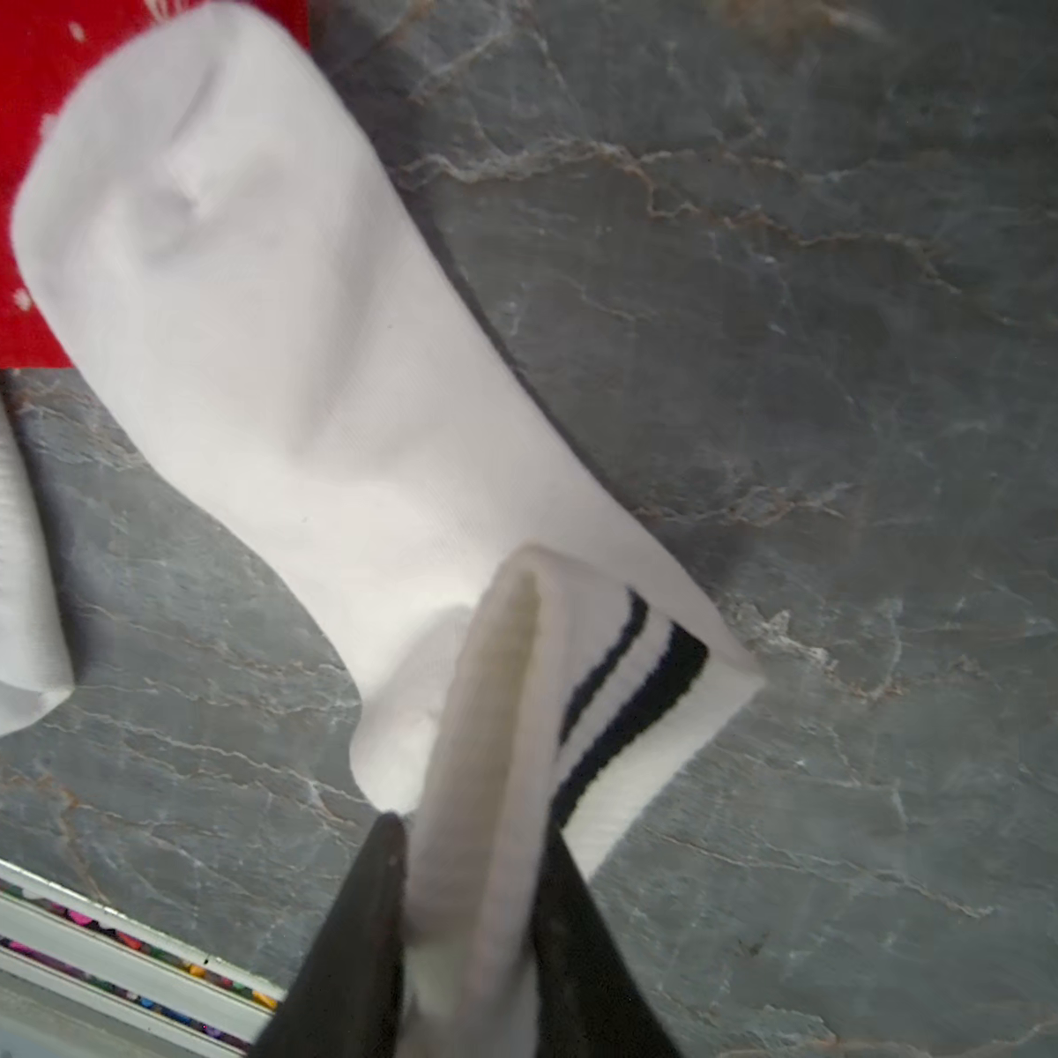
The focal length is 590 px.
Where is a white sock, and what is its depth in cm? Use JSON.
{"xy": [251, 306], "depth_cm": 11.5}
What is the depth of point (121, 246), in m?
0.114
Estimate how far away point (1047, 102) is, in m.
0.106
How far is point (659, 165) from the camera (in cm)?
11.5
